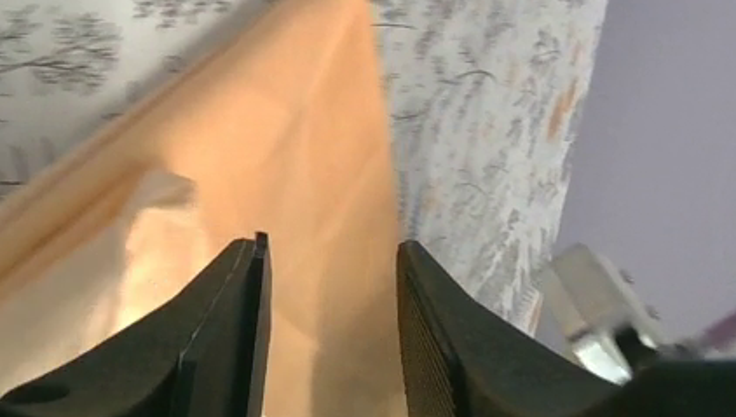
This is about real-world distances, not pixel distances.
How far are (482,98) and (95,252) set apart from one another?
0.285m

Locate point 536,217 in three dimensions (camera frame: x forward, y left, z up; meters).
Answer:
(0.625, -0.138, -0.006)

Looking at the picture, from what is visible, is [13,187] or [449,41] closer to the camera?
[13,187]

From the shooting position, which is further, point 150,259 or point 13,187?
point 150,259

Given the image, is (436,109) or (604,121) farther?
(604,121)

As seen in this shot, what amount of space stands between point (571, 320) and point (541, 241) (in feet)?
1.387

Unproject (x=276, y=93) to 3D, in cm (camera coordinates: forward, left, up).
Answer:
(20.5, 2.5, 3.2)

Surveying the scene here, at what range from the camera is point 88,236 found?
159 mm

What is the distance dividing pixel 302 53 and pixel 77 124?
0.073 meters

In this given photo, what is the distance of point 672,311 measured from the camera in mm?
786

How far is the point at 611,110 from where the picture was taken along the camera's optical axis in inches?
29.09

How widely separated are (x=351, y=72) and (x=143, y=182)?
85 millimetres

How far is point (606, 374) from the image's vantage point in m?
0.252

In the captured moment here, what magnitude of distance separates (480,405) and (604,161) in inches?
28.75

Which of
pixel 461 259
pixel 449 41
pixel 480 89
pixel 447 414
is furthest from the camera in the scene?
pixel 461 259

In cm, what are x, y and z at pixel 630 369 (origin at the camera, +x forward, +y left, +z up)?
(25.3, -8.6, -5.2)

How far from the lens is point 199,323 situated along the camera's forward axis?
0.097 m

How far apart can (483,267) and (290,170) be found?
312 millimetres

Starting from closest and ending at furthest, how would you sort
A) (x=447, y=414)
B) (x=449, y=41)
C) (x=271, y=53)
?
(x=447, y=414) → (x=271, y=53) → (x=449, y=41)

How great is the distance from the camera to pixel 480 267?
0.504m

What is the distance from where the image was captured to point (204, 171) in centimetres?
19.0

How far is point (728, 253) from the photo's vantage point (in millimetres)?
742

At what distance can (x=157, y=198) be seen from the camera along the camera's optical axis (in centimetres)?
16.9
